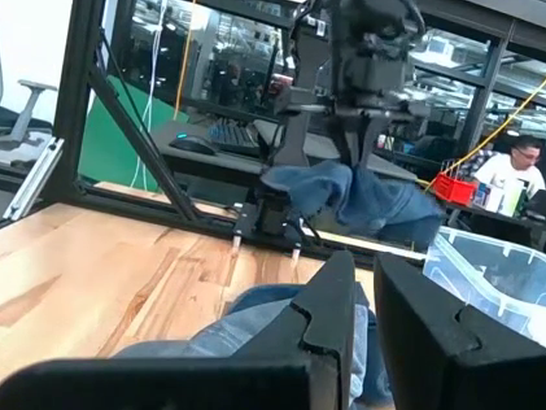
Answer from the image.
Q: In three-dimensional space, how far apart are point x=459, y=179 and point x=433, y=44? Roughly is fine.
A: roughly 1.84 metres
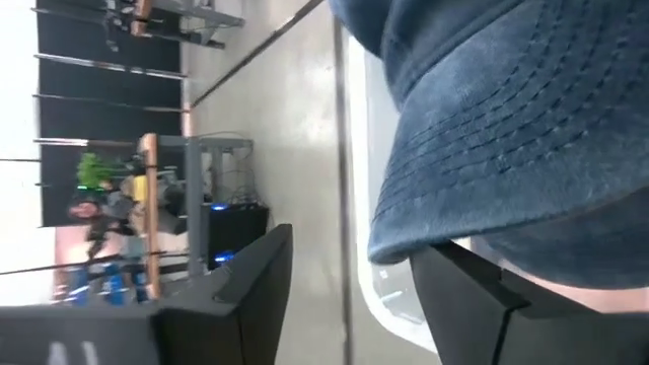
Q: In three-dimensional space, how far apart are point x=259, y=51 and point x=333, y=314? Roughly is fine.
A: roughly 2.25 metres
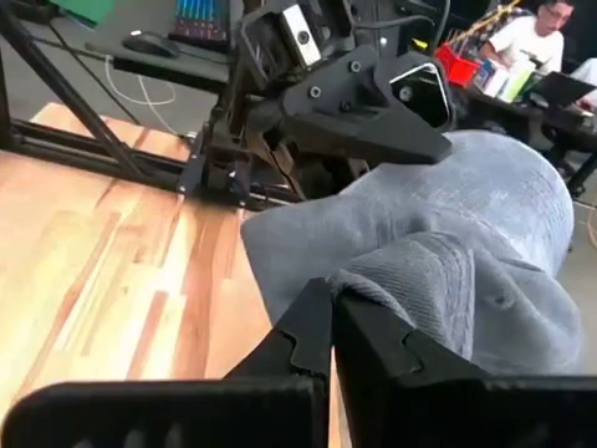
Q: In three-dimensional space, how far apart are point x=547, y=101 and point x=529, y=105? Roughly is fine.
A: roughly 0.17 metres
